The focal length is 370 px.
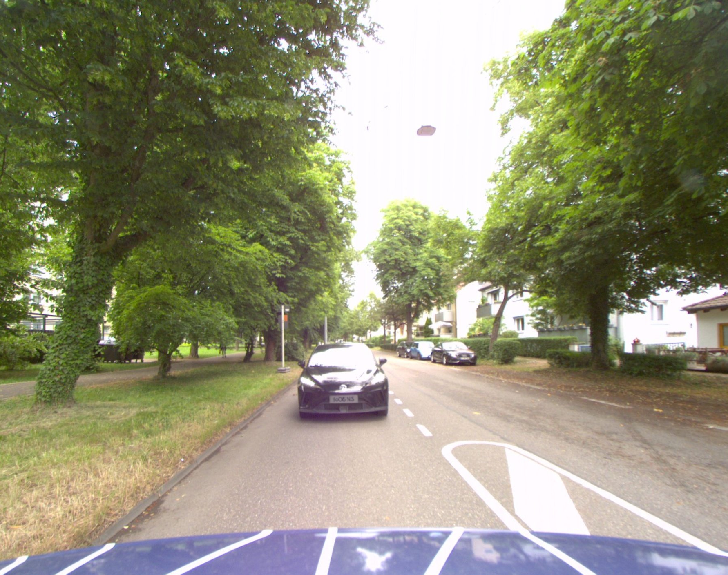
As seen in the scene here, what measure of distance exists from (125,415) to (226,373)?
9309 millimetres

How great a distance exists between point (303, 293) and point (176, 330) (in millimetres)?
11694

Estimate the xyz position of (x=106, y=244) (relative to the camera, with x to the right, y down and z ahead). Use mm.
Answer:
(-3886, -640, 5442)

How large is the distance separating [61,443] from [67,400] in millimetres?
1686

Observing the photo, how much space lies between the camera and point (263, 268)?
49.1 ft

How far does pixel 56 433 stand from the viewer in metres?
5.10

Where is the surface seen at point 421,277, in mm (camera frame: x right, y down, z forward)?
(5305, -739, 36798)

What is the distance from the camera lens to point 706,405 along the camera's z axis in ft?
29.9

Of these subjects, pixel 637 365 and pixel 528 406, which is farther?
pixel 637 365

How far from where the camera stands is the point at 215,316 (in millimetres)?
9944

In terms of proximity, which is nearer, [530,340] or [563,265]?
[563,265]

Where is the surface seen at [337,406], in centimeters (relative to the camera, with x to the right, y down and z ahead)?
(-50, 214, 644)

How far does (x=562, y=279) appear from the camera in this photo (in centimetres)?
1159

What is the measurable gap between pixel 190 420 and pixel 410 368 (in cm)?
1506

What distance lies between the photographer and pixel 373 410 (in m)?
6.84

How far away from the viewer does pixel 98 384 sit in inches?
442

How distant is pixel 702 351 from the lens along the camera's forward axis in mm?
17213

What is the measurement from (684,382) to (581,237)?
5.85 metres

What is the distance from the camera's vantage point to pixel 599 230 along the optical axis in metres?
10.4

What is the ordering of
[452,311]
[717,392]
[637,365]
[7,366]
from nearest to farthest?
[717,392]
[637,365]
[7,366]
[452,311]

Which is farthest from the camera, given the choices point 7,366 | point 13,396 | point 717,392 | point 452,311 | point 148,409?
point 452,311

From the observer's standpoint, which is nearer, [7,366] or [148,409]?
[148,409]

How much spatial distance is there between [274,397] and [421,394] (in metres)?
4.32
